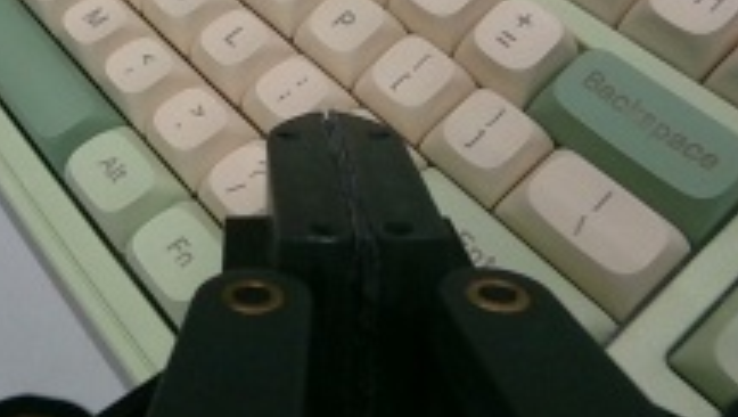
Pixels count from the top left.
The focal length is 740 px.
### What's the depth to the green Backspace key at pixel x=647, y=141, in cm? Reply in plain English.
The camera is 13.4cm from the green Backspace key at pixel x=647, y=141.

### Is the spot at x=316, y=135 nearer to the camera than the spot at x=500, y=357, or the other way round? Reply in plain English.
I'd say the spot at x=500, y=357.

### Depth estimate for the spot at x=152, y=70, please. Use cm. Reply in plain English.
It's about 15.0cm away.

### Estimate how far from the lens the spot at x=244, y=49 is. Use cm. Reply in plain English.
Around 15.0cm.

